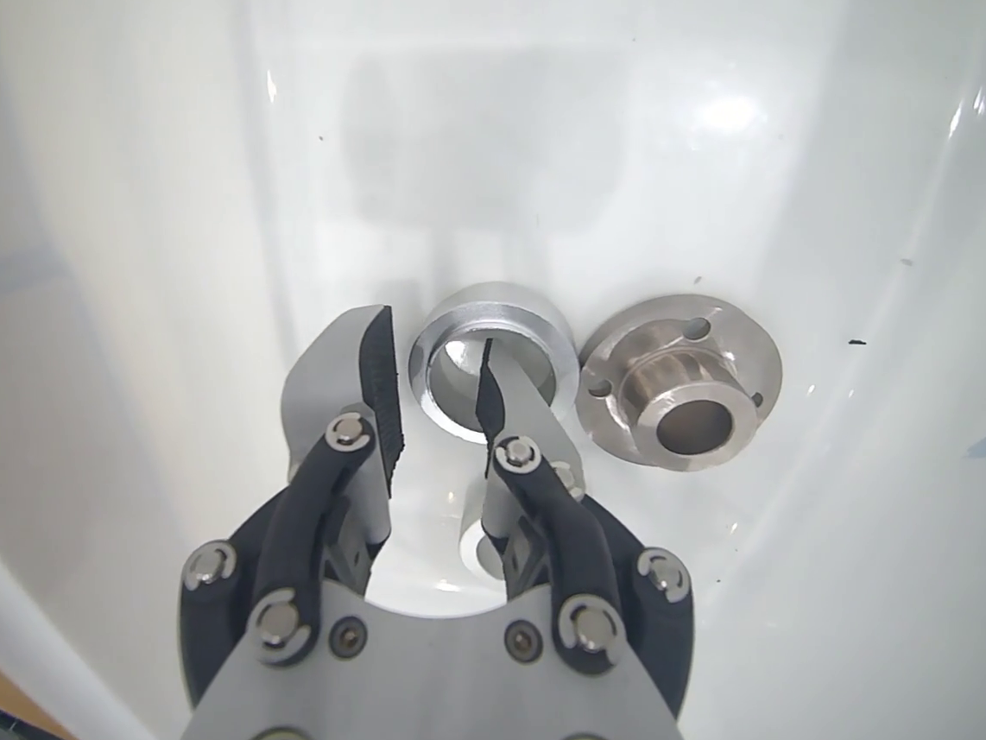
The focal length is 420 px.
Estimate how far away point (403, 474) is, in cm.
16.1
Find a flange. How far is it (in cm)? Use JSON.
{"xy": [679, 382], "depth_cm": 10.3}
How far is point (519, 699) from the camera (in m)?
0.05
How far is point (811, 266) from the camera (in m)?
0.10
